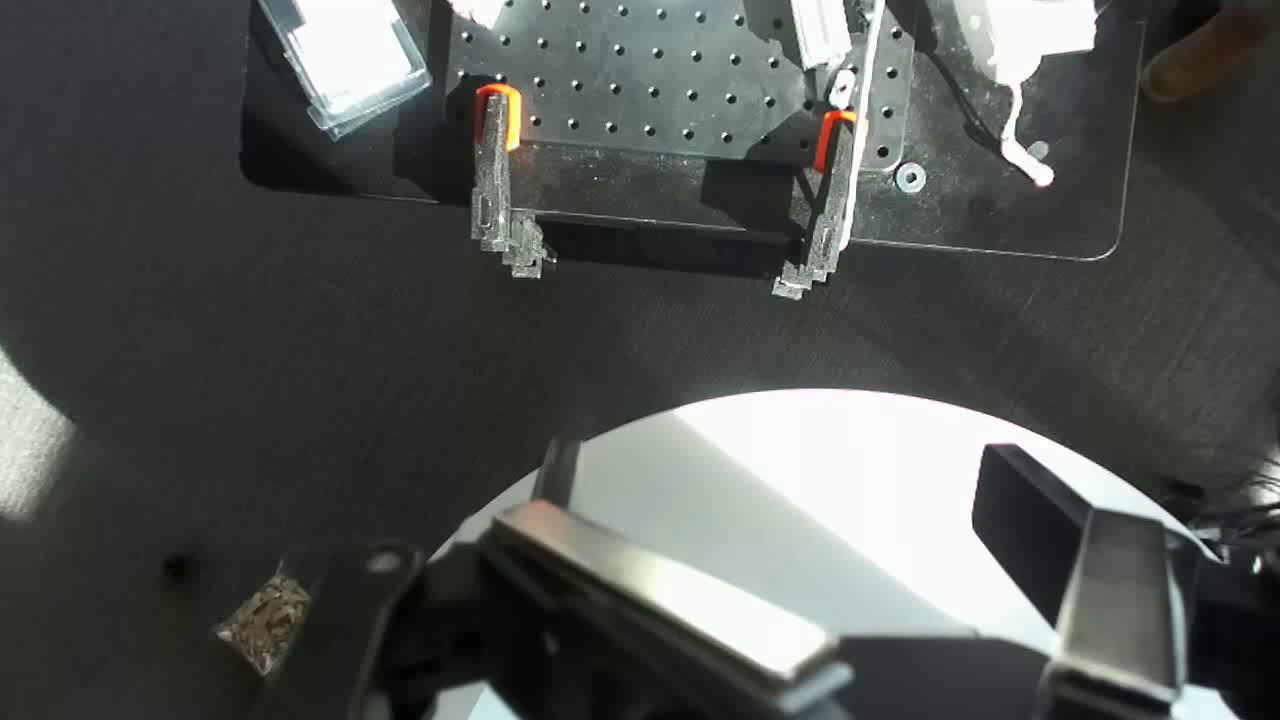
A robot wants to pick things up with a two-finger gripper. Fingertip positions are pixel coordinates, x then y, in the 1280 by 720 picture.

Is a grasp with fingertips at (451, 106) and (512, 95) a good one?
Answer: No

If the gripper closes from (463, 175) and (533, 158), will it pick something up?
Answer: Yes

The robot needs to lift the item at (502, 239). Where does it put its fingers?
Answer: [[469, 168], [529, 168]]

